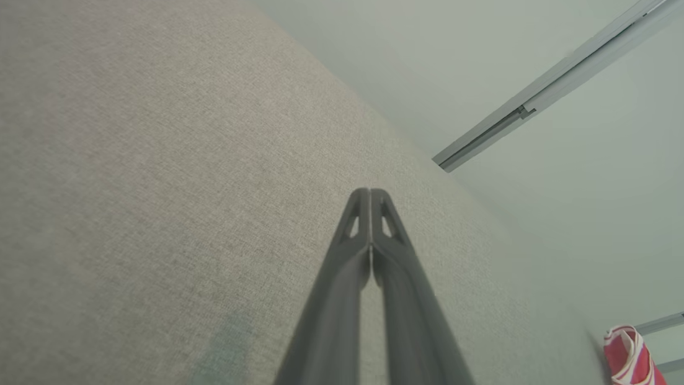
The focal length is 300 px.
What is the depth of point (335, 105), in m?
0.340
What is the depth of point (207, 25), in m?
0.271
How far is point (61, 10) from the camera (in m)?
0.184
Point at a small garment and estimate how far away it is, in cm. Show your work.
Position in the image: (630, 357)
Endpoints: (608, 364), (650, 353)
Span in the image = √((650 - 608)² + (364 - 353)²) = 43 px
True span ≈ 5.7 cm
Distance from the camera = focal length · true span / span in the image = 300 · 5.7 / 43 = 39.8 cm
